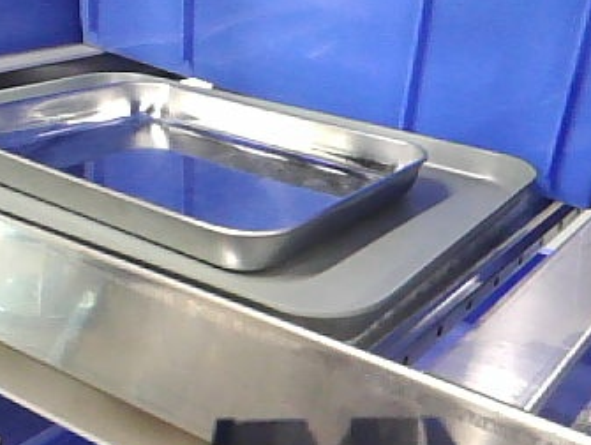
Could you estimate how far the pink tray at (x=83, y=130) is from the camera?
Pink tray not found.
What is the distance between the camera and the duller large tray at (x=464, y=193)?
0.50 m.
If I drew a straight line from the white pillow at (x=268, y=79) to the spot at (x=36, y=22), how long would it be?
Not visible.
